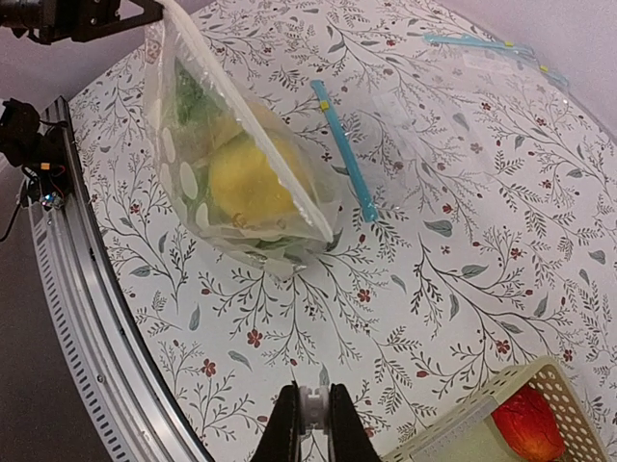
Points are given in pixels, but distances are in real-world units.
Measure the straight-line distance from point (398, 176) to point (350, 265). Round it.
12 cm

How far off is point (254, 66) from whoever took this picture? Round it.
48 cm

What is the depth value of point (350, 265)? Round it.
35 cm

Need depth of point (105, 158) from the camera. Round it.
45 cm

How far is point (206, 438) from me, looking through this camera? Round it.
30 cm

